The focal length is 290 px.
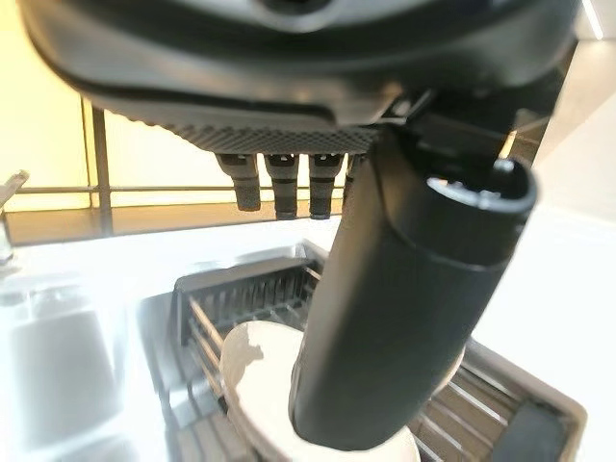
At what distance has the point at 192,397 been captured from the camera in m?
0.41

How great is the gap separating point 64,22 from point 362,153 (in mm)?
60

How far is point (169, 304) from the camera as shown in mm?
371

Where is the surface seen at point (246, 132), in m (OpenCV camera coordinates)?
(-0.017, -0.026, 0.067)

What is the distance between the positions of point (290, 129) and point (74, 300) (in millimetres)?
371

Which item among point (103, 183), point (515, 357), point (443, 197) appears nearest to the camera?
point (443, 197)

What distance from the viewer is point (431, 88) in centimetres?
4.5

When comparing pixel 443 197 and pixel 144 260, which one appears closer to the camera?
pixel 443 197

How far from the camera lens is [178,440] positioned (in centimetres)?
37.2

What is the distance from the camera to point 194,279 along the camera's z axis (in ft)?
1.23

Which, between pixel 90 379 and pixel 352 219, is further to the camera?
pixel 90 379

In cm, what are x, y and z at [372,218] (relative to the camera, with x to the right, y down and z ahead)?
(1.0, -0.5, 5.4)

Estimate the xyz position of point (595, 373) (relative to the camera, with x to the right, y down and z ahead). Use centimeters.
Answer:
(27.6, 12.8, 28.9)

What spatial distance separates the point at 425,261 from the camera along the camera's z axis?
0.05m

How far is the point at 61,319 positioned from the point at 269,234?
0.28 m

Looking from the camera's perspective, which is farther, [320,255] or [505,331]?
[320,255]

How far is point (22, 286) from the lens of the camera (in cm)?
28.8

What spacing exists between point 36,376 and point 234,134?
0.42 metres

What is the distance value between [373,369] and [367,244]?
29 millimetres

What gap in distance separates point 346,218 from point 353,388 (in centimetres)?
4.0

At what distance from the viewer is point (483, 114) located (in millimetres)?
49

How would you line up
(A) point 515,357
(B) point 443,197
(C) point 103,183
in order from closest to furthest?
(B) point 443,197 < (A) point 515,357 < (C) point 103,183

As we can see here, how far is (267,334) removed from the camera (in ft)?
0.99
